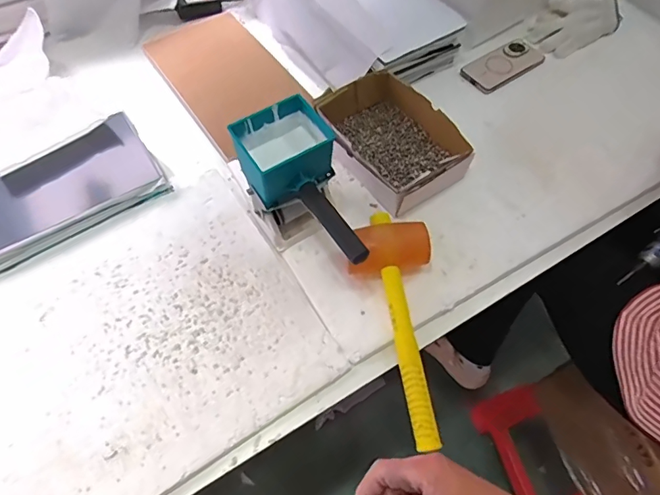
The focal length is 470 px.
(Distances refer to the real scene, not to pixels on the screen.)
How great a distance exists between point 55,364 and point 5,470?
0.127 m

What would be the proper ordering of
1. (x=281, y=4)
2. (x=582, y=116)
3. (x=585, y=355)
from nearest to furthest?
(x=585, y=355)
(x=582, y=116)
(x=281, y=4)

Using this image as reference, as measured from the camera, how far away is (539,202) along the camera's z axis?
30.55 inches

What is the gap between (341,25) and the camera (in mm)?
911

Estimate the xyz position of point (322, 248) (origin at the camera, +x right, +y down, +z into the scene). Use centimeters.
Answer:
(-1.1, 0.1, 71.7)

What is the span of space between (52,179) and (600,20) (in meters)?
1.147

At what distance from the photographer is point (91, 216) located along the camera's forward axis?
0.752 m

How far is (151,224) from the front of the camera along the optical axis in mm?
754

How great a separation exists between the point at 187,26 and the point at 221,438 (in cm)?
87.5

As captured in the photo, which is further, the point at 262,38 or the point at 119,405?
the point at 262,38

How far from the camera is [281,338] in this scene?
65.2 centimetres

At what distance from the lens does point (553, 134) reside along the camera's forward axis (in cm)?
87.4

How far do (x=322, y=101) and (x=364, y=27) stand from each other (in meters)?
0.190

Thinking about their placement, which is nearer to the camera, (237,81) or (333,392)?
(333,392)

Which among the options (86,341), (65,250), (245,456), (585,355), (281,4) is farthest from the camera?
(281,4)

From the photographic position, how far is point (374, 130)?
0.842 meters

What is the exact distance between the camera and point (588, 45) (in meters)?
1.045

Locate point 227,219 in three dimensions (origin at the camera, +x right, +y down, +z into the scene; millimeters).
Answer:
(-161, -44, 751)

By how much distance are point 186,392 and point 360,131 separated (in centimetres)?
50.9

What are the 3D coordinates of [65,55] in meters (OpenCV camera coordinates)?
(-0.564, -0.410, 1.017)

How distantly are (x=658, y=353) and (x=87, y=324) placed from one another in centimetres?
79.5

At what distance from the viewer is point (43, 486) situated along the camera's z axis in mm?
560

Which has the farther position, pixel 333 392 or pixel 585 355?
pixel 585 355
